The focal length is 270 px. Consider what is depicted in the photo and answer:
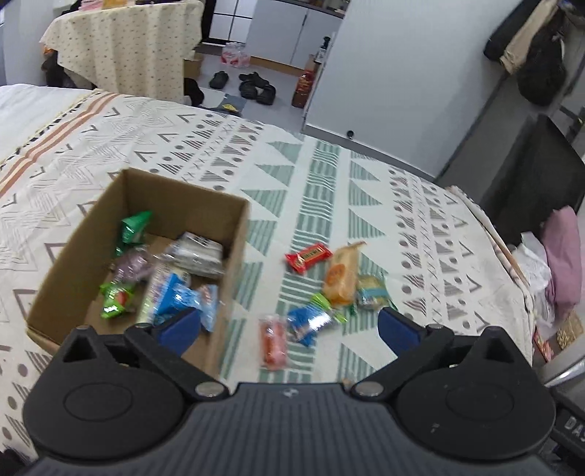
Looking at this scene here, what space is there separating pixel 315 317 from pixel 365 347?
0.078m

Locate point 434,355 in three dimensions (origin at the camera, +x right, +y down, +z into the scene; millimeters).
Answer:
(45, 35, 71)

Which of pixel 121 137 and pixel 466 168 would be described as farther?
pixel 466 168

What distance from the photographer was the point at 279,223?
391mm

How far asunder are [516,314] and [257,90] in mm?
1808

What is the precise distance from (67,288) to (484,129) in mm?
1695

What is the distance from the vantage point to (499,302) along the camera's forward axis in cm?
38.2

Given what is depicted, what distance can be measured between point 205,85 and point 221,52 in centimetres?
103.6

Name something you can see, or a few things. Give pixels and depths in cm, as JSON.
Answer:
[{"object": "orange-red packet", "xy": [273, 342], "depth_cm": 25.8}, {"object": "brown cardboard box", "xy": [219, 234], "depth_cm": 29.9}, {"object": "round cracker pack", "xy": [372, 292], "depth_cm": 32.9}, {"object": "orange biscuit pack", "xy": [342, 276], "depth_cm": 30.9}, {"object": "blue candy", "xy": [306, 322], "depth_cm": 27.9}, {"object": "red bar", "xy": [308, 257], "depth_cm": 34.7}]

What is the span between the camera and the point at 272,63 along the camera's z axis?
214.1 cm

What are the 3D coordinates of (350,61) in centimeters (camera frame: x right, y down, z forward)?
(32.2, -96.2, 117.9)

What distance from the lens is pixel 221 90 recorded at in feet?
5.350

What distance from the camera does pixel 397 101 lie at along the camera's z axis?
49.89 inches

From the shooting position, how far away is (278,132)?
559mm

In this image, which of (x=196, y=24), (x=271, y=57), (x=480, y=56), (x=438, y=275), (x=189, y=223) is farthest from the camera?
(x=271, y=57)

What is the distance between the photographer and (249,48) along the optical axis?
2072 millimetres

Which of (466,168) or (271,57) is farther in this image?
(271,57)

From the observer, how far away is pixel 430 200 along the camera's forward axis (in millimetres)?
544
